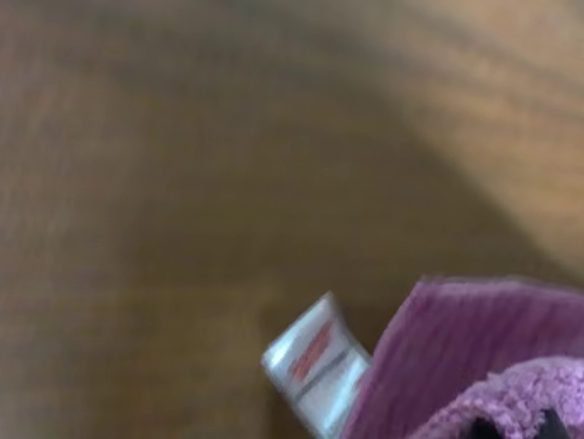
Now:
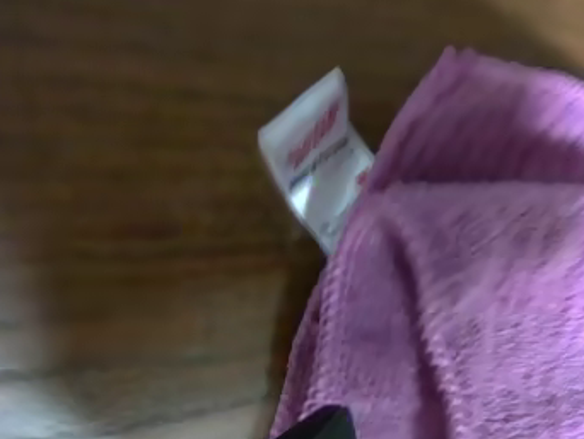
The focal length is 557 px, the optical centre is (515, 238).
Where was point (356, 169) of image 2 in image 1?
[350, 377]
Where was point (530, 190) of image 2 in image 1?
[500, 384]
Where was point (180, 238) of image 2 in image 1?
out of view
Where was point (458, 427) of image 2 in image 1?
out of view
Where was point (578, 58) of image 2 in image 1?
[538, 268]
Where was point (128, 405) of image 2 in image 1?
out of view
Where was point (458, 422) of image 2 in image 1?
out of view
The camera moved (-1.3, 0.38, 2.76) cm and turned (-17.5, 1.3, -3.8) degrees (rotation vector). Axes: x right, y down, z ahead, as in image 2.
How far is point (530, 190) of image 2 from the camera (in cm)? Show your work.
Match in image 1: (500, 384)
Lens distortion: small
Without the rotation = (500, 384) rotated by (17.5, -1.3, 3.8) degrees = (484, 209)
Shift in x = 484 - 530 = -46 px
Pixels from centre = 484 - 515 = -31 px
Depth = (focal length * move right - pixels from centre * move ahead) / shift = (557 * (-1.3) - (-31) * 2.76) / (-46) = (-724.1 - (-85.56)) / (-46) = -638.54 / (-46) = 13.9 cm
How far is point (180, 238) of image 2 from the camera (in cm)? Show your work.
Match in image 1: out of view, so can't triangulate
Depth: about 11.1 cm
